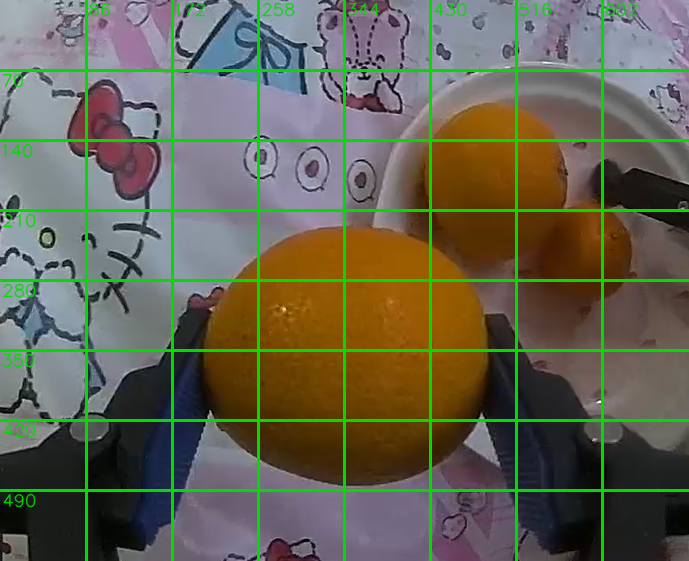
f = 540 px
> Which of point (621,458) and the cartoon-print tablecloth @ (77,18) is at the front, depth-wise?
Point (621,458).
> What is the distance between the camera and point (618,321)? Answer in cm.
24.7 cm.
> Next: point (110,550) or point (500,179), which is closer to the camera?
Point (110,550).
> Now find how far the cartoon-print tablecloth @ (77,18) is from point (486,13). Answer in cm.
20.0 cm.
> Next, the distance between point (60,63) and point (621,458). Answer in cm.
22.8 cm.
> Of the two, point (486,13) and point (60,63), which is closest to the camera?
Point (60,63).
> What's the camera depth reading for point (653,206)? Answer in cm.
21.4 cm.
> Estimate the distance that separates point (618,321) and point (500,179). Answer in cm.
11.1 cm.
